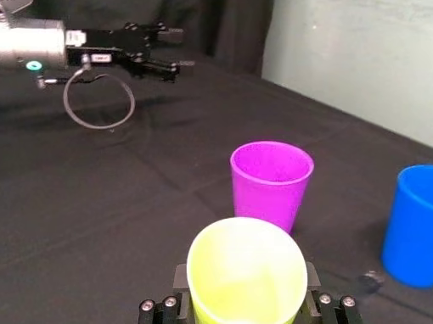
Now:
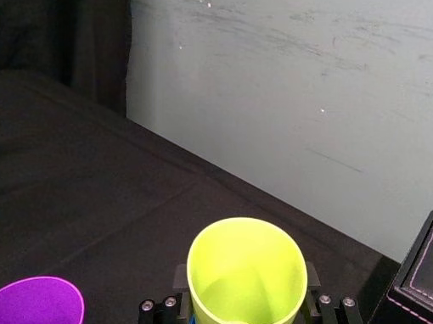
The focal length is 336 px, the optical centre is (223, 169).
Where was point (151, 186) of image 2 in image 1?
[306, 127]
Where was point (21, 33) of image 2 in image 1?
[182, 15]
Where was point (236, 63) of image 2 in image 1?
[374, 36]
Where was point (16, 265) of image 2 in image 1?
[213, 164]
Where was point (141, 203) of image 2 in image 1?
[300, 137]
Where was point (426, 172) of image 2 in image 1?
out of view
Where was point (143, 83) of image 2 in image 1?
[271, 64]
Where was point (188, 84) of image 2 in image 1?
[318, 61]
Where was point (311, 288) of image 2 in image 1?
on the gripper
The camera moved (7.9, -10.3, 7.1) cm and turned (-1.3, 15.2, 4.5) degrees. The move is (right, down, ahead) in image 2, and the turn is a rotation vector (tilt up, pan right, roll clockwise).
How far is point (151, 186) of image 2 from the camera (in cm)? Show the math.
In image 1: (306, 127)
Lens distortion: small
Corrected for the turn = (306, 127) rotated by (1.3, -15.2, -4.5) degrees = (212, 118)
Disparity in y = 118 − 186 = -68 px
Pixels from centre = 118 − 169 = -51 px
Depth = (focal length × move down − pixels from centre × move ahead) ÷ disparity = (336 × (-10.3) − (-51) × 7.1) ÷ (-68) = (-3460.8 − (-362.1)) ÷ (-68) = -3098.7 ÷ (-68) = 45.6 cm
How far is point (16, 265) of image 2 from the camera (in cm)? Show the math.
In image 1: (213, 164)
Lens distortion: small
Corrected for the turn = (213, 164) rotated by (1.3, -15.2, -4.5) degrees = (120, 160)
Disparity in y = 160 − 265 = -105 px
Pixels from centre = 160 − 169 = -9 px
Depth = (focal length × move down − pixels from centre × move ahead) ÷ disparity = (336 × (-10.3) − (-9) × 7.1) ÷ (-105) = (-3460.8 − (-63.9)) ÷ (-105) = -3396.9 ÷ (-105) = 32.4 cm
